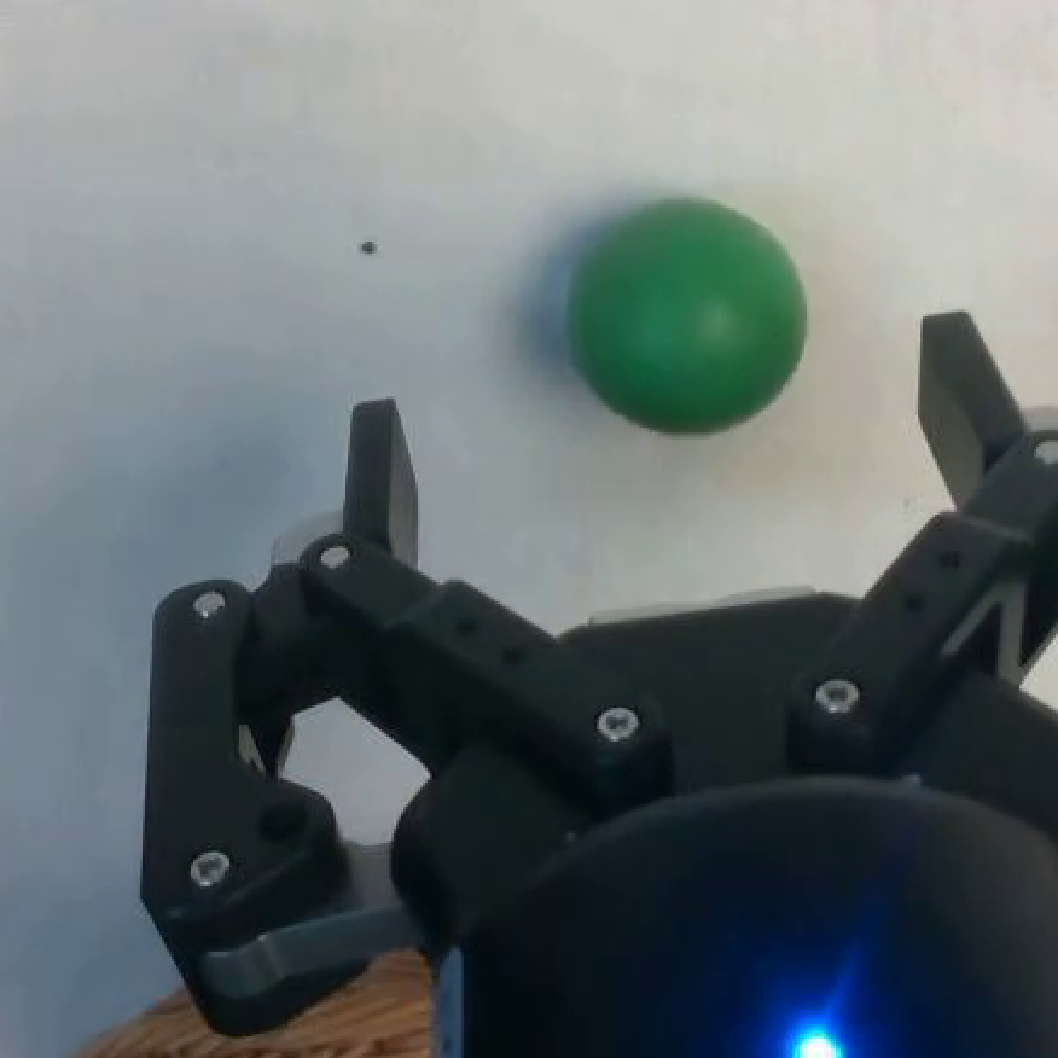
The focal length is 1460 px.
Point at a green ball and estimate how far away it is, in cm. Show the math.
Position in the image: (684, 298)
Edge pixels: (568, 316), (805, 316)
Span in the image = 805 - 568 = 237 px
Physical span ≈ 4.3 cm
Distance from the camera = focal length * physical span / span in the image = 1460 * 4.3 / 237 = 26.5 cm
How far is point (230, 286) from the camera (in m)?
0.29
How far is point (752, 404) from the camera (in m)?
0.27
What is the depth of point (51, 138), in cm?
27.4
